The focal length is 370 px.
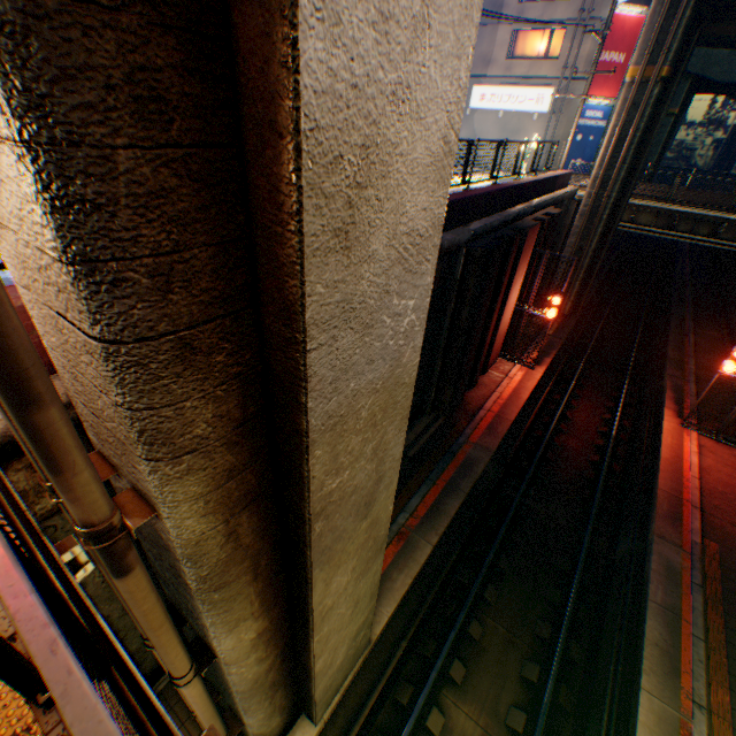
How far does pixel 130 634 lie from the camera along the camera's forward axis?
18.7 ft

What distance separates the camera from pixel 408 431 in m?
12.4

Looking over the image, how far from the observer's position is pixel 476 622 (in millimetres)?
8781

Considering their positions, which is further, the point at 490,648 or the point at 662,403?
the point at 662,403

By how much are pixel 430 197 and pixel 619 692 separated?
34.1ft

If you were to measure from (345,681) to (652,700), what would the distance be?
5.77m

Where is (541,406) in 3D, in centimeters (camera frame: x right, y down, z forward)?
(770, 171, 1638)

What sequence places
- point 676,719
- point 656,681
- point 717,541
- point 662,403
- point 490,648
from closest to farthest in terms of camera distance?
point 676,719 → point 656,681 → point 490,648 → point 717,541 → point 662,403

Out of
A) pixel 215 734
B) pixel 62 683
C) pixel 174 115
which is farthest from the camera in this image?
pixel 215 734

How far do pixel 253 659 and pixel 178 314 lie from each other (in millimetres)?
4243

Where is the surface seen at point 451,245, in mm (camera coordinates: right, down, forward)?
(2117, -3110, 9344)

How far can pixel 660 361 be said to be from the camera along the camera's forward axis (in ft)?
61.9

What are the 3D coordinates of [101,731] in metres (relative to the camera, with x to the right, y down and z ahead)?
(-0.63, 0.86, 0.87)

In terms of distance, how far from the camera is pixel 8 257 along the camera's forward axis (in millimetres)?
2035

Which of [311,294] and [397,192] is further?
[397,192]

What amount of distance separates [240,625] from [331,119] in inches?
167

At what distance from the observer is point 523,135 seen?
2822 centimetres

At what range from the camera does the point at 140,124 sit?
4.52 feet

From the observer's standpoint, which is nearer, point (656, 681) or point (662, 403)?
point (656, 681)

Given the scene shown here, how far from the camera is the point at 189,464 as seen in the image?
2262 mm

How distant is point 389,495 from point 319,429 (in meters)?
2.35

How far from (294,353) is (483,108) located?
34831 millimetres

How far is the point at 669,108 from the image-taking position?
108ft
